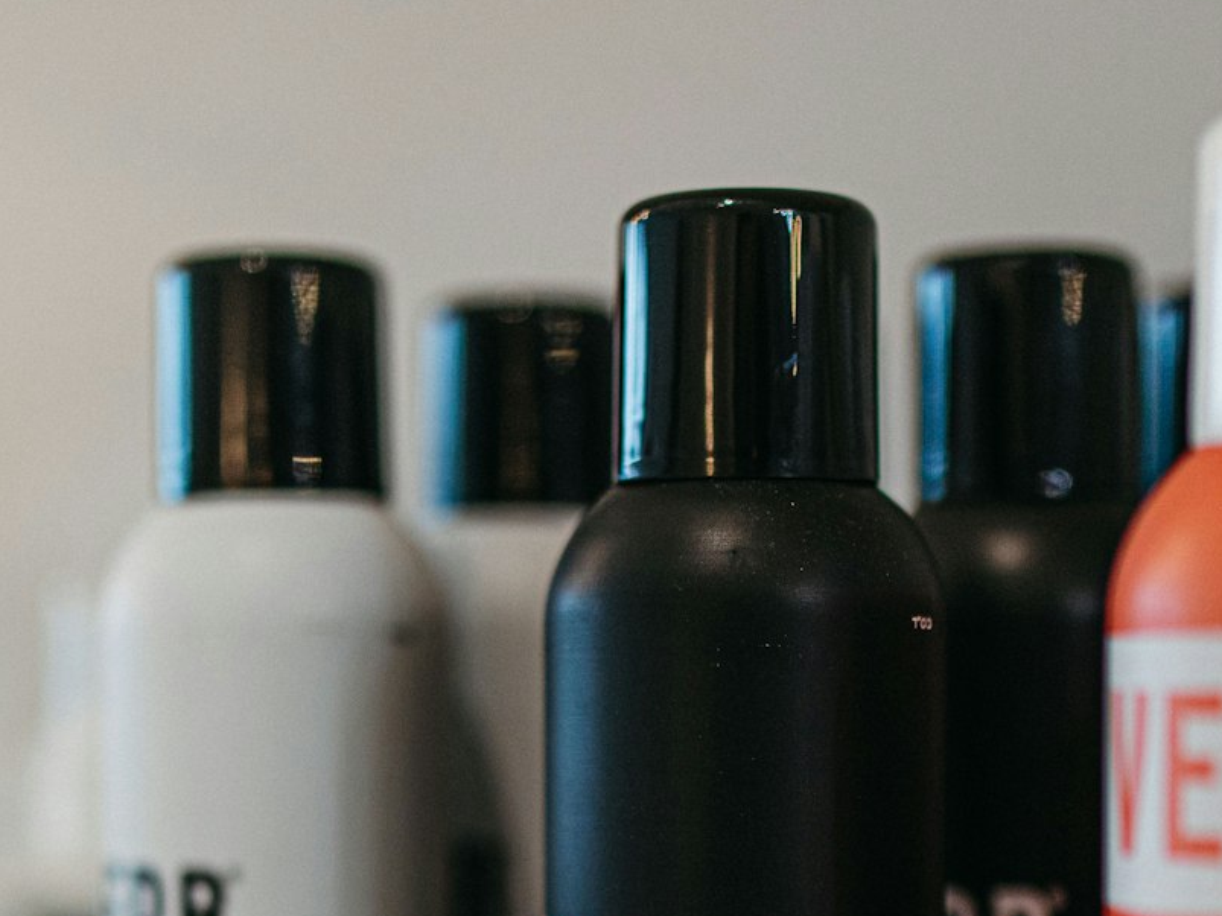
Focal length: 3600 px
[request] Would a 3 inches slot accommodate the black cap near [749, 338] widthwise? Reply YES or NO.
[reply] YES
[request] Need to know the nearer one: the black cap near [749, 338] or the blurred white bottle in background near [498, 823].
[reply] the black cap
